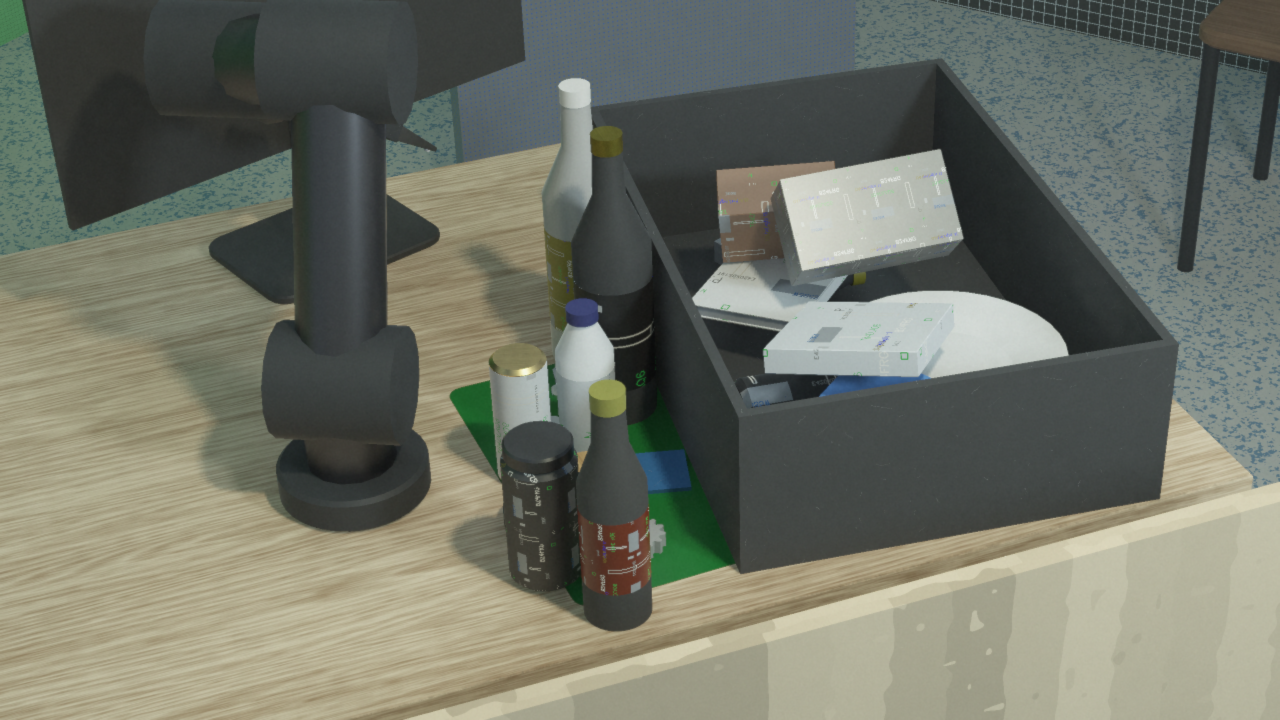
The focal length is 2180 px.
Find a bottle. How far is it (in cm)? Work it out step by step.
Pixel: (618, 273)
Endpoints: (573, 277), (652, 274)
Size in the image = √((652 - 573)² + (277 - 274)²) = 79 px
True size ≈ 7.4 cm
Distance from the camera = focal length · true size / size in the image = 2180 · 7.4 / 79 = 204.2 cm
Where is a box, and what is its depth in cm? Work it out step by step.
Pixel: (860, 339)
Endpoints: (775, 337), (944, 340)
Size in the image = √((944 - 775)² + (340 - 337)²) = 169 px
True size ≈ 15.3 cm
Distance from the camera = focal length · true size / size in the image = 2180 · 15.3 / 169 = 197.4 cm
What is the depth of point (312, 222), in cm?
192.0
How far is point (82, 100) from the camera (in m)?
2.160
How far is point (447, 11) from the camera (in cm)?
240.8
